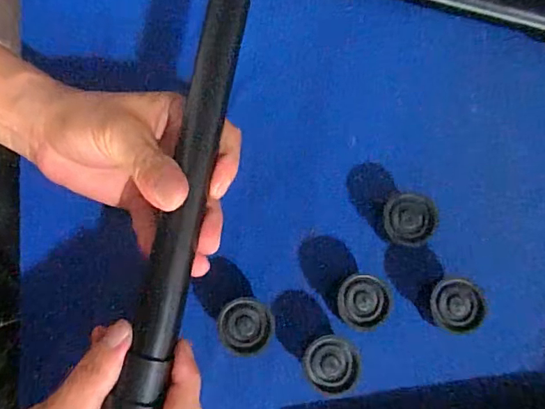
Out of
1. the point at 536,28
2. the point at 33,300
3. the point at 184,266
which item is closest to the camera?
the point at 184,266

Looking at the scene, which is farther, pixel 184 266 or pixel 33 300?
pixel 33 300

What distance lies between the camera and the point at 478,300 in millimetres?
308

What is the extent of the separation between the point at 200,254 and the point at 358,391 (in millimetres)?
148

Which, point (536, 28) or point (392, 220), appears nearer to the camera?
point (392, 220)

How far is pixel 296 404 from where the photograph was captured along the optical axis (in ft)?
1.08

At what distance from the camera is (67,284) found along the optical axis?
410mm

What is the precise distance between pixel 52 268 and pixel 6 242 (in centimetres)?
4.4

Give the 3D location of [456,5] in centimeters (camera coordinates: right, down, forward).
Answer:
(13.7, -14.9, 36.2)

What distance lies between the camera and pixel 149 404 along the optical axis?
24.5cm

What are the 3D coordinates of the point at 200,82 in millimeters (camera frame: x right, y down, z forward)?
(-44, -75, 287)

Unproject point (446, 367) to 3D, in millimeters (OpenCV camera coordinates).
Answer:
(115, 109, 337)

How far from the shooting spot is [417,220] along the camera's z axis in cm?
31.7

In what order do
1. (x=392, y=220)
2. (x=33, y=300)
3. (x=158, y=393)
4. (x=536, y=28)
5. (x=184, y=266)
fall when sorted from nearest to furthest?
(x=158, y=393)
(x=184, y=266)
(x=392, y=220)
(x=536, y=28)
(x=33, y=300)

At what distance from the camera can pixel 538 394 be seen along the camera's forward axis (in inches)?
12.98

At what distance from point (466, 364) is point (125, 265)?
282 millimetres

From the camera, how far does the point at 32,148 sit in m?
0.29

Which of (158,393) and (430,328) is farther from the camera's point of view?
(430,328)

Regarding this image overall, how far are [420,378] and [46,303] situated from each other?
0.30 m

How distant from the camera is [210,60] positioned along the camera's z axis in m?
0.28

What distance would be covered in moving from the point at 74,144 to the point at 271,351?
19.0 centimetres

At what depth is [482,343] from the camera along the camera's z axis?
1.105 feet

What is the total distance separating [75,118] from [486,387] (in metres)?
0.31
